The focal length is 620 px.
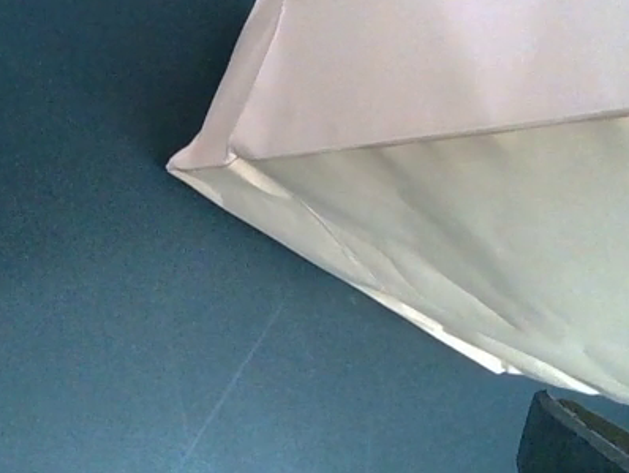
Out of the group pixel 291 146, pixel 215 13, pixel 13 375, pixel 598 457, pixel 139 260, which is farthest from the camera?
pixel 215 13

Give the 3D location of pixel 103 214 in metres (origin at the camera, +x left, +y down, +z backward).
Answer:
(0.076, -0.008, -0.215)

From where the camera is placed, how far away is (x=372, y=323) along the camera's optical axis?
287mm

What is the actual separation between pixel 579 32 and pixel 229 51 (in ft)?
0.601

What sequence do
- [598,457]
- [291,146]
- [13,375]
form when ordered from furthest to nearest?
[13,375]
[291,146]
[598,457]

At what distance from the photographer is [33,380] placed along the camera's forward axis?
195 mm

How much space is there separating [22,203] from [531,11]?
166 millimetres

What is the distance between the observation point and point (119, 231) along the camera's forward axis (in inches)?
8.59

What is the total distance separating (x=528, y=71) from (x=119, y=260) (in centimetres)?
16.0

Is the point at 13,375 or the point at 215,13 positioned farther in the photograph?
the point at 215,13

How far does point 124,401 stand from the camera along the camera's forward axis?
213 millimetres

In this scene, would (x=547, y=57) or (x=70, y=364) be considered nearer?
(x=547, y=57)

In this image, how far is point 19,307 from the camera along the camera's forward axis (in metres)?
0.194

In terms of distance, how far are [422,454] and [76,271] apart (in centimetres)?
18.2

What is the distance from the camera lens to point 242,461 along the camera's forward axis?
0.784 feet

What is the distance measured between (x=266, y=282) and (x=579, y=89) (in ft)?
0.578

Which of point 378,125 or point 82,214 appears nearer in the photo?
point 378,125

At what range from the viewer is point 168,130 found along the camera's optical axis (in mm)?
235

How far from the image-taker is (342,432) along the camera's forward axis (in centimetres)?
26.9

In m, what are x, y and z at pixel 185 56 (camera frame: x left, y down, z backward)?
(0.052, -0.073, -0.243)

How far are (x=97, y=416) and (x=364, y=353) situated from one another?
0.400ft

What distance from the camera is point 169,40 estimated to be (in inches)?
9.43

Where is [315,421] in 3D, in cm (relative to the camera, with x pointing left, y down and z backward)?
(0.0, 7.7, -26.2)
